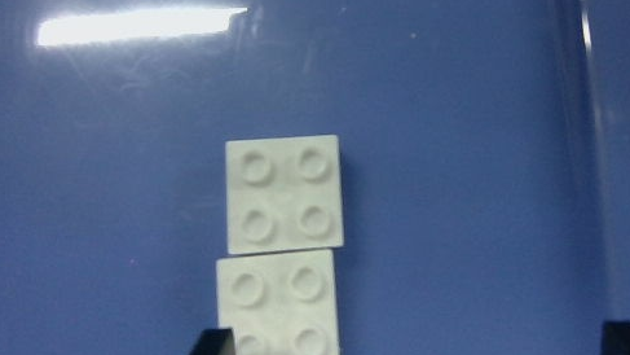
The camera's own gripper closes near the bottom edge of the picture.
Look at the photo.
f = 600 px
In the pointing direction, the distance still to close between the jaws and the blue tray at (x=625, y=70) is 3.9 cm.
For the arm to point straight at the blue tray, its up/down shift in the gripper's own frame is 7.0 cm up.
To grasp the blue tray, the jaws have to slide right.
